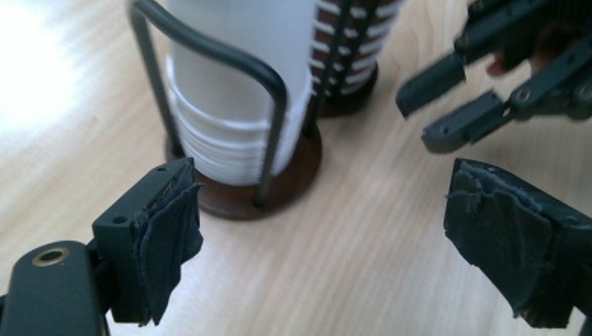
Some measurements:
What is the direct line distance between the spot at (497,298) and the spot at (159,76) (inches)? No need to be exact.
9
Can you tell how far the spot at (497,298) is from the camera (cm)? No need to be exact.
21
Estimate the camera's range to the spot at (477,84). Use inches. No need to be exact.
12
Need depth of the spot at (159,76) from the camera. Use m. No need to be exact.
0.15
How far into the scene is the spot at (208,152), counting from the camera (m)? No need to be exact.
0.18
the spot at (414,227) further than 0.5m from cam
no
